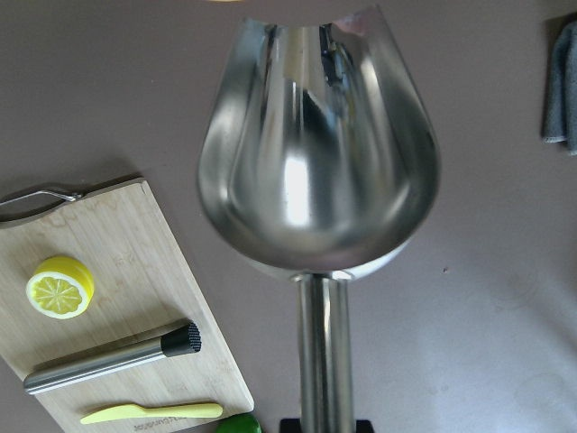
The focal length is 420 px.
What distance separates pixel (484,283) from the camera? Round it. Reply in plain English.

The camera is separated from pixel (484,283) by 49 cm.

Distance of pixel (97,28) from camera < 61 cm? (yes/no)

Yes

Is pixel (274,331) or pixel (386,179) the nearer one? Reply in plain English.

Out of pixel (274,331) and pixel (386,179), closest to the camera is pixel (386,179).

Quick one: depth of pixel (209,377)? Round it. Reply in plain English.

In camera coordinates, pixel (209,377) has a depth of 50 cm.

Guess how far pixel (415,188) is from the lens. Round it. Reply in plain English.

In camera coordinates, pixel (415,188) has a depth of 16 cm.

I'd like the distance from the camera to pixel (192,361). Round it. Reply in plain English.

The estimated depth of pixel (192,361) from the camera is 48 cm.

